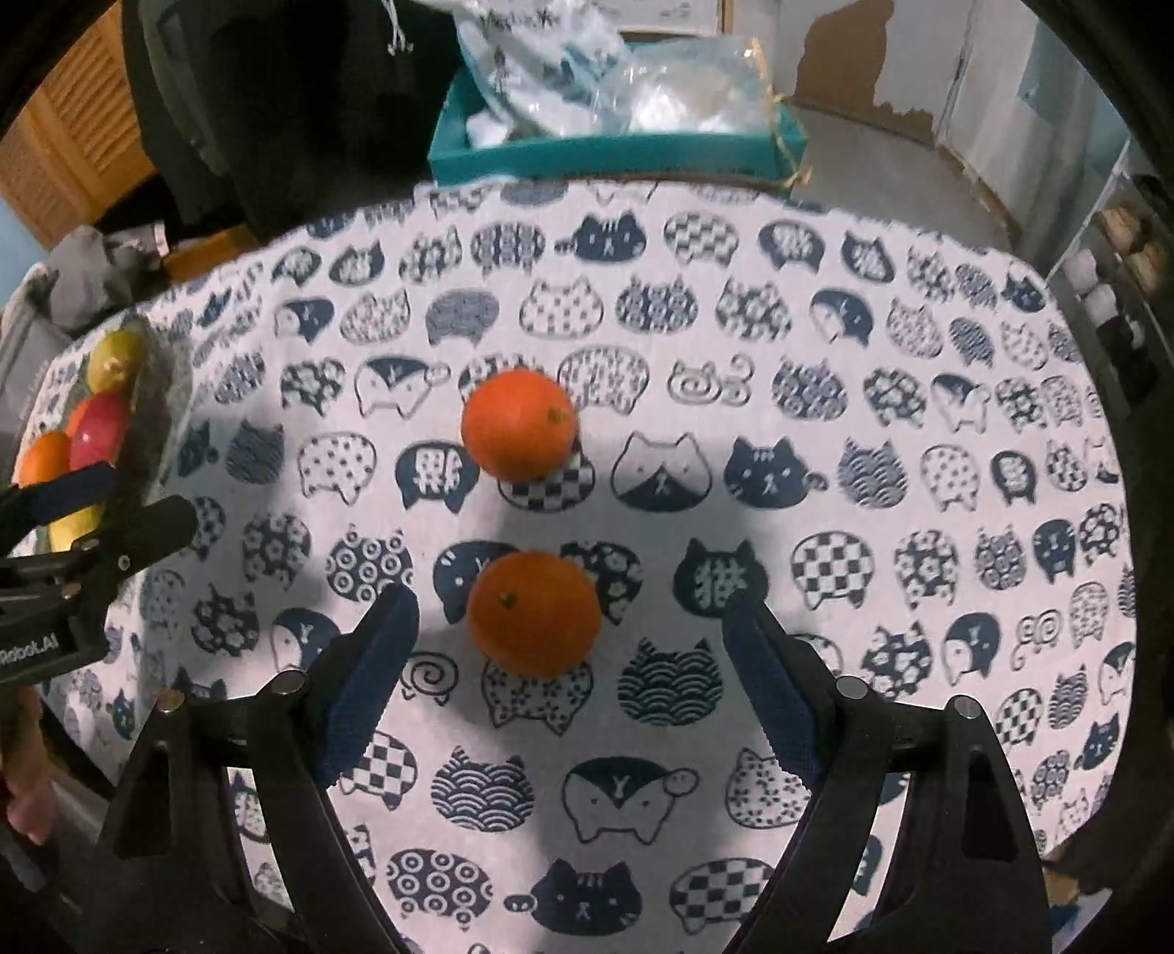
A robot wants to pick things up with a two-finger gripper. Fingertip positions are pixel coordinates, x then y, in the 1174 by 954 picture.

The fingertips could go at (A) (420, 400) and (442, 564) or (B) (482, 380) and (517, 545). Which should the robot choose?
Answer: B

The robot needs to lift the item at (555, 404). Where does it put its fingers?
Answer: [[454, 478], [599, 415]]

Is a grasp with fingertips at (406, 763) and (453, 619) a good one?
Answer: No

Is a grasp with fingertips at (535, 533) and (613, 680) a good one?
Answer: Yes

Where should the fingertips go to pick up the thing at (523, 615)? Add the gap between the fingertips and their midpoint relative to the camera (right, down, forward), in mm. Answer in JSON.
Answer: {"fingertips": [[503, 696], [577, 541]], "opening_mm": 66, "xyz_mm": [-10, 53, 162]}

